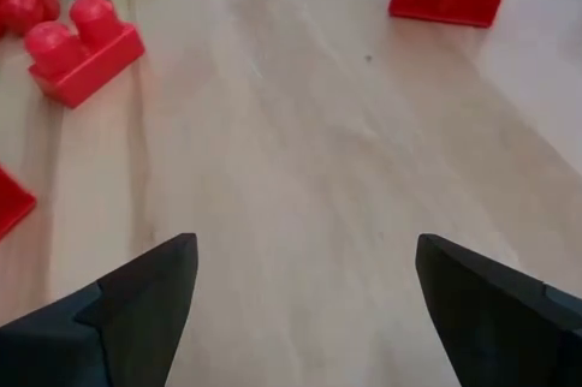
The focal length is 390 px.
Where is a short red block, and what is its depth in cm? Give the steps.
Position in the image: (79, 59)
Edge pixels: (36, 82), (117, 18)
Size in pixels = √((117 - 36)² + (82 - 18)²) = 103 px
Physical size ≈ 6.1 cm
Depth = focal length × physical size / size in pixels = 390 × 6.1 / 103 = 23.1 cm
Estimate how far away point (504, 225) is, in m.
0.16
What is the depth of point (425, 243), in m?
0.10
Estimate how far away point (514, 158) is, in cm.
18.3
